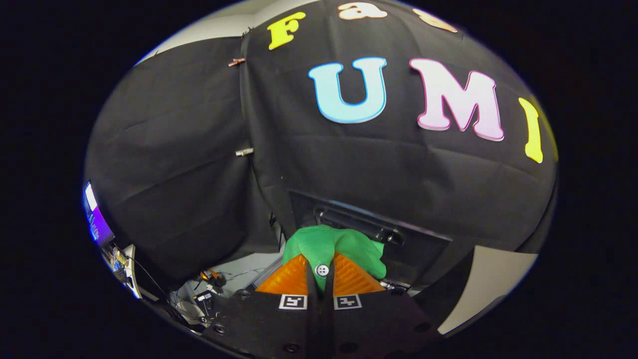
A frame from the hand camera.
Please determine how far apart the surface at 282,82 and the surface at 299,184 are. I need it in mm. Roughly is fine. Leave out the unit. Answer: 617
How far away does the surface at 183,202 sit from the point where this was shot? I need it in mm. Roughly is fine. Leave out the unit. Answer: 604
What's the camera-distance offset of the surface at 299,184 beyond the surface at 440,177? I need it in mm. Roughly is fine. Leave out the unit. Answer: 376
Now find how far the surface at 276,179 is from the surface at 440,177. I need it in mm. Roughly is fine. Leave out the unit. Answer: 824
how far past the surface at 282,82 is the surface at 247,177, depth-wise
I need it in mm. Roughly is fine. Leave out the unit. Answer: 322
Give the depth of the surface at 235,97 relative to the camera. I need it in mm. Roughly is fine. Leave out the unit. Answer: 714
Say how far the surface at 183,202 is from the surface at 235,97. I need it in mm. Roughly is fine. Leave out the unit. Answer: 725
